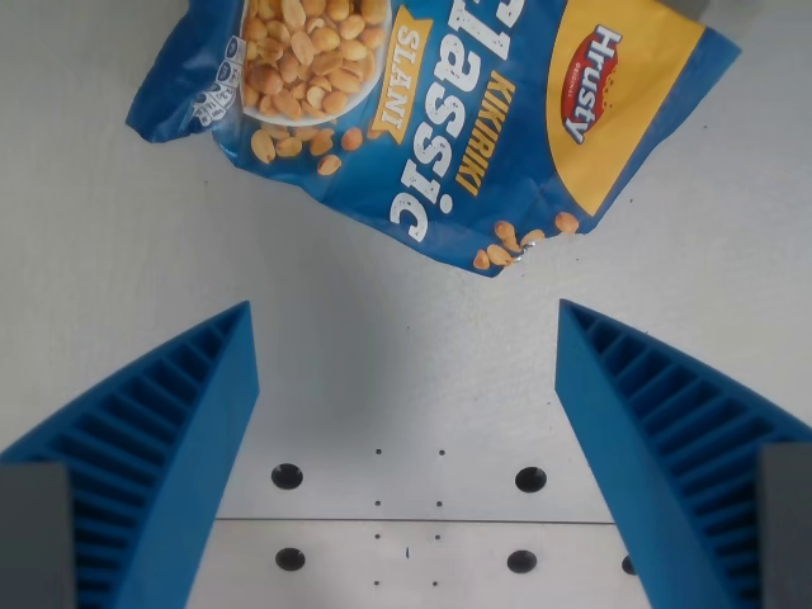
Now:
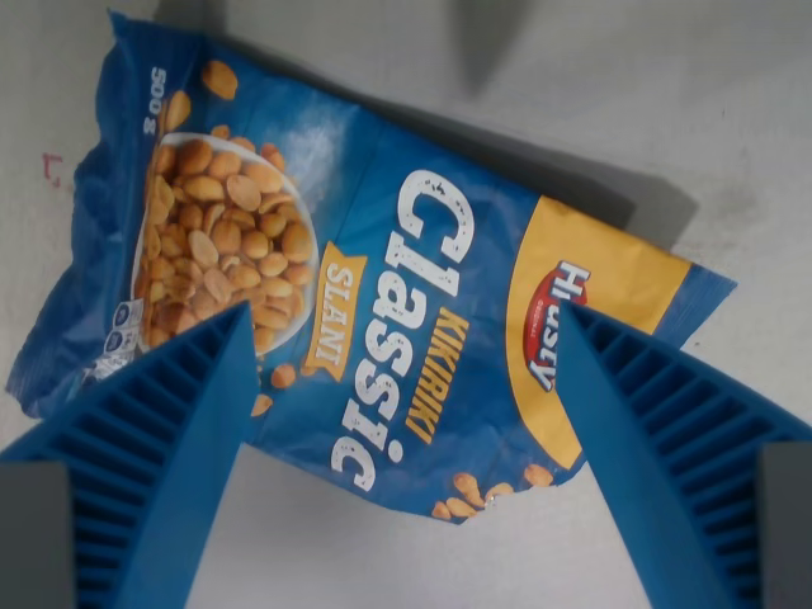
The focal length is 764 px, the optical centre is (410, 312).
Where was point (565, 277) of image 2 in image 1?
[600, 40]
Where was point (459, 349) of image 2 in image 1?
[505, 111]
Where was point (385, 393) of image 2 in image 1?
[439, 154]
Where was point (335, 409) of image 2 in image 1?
[395, 168]
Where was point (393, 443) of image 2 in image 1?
[444, 197]
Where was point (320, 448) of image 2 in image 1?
[381, 204]
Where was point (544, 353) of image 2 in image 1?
[579, 111]
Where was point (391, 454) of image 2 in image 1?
[442, 207]
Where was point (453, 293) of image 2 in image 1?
[504, 57]
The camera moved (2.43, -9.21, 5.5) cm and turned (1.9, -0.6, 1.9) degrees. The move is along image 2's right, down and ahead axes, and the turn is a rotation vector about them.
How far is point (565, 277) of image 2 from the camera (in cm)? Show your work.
In image 1: (600, 40)
Lens distortion: small
With the camera's turn undone = (600, 40) rotated by (-1.9, 0.6, -1.9) degrees = (598, 61)
Parallax in y = 61 − 277 = -216 px
Pixels from centre = 61 − 312 = -251 px
Depth = (focal length × move down − pixels from centre × move ahead) / parallax = (764 × (-9.21) − (-251) × 5.5) / (-216) = (-7036.44 − (-1380.5)) / (-216) = -5655.94 / (-216) = 26.2 cm
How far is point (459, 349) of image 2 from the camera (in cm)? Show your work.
In image 1: (505, 111)
Lens distortion: small
With the camera's turn undone = (505, 111) rotated by (-1.9, 0.6, -1.9) degrees = (506, 134)
Parallax in y = 134 − 349 = -215 px
Pixels from centre = 134 − 312 = -178 px
Depth = (focal length × move down − pixels from centre × move ahead) / parallax = (764 × (-9.21) − (-178) × 5.5) / (-215) = (-7036.44 − (-979)) / (-215) = -6057.44 / (-215) = 28.2 cm
